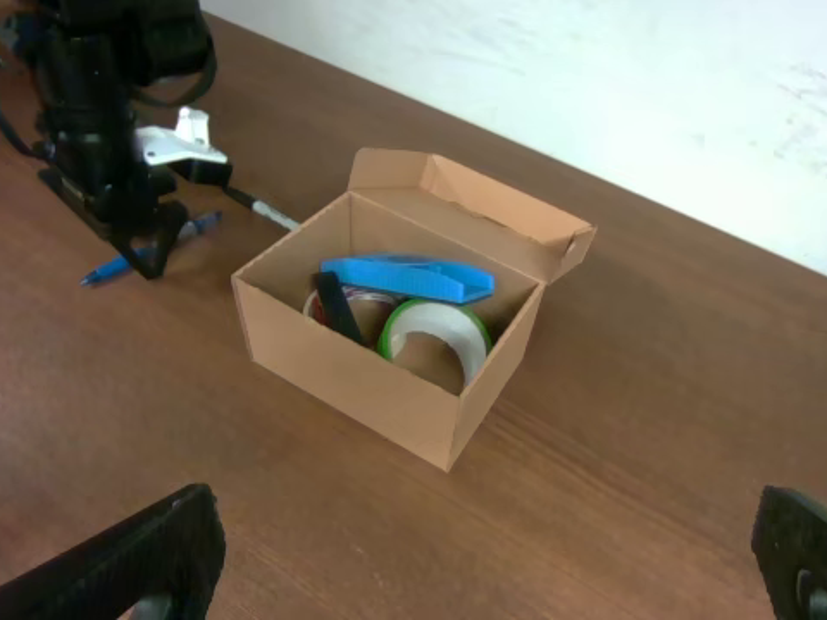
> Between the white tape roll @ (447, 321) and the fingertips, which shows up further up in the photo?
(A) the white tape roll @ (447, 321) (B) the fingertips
A
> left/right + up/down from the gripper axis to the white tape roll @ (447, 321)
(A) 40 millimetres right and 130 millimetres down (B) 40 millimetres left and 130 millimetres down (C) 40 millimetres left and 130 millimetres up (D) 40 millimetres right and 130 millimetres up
B
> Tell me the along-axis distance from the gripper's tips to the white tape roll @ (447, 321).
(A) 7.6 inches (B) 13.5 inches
B
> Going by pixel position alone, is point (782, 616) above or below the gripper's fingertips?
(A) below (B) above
A
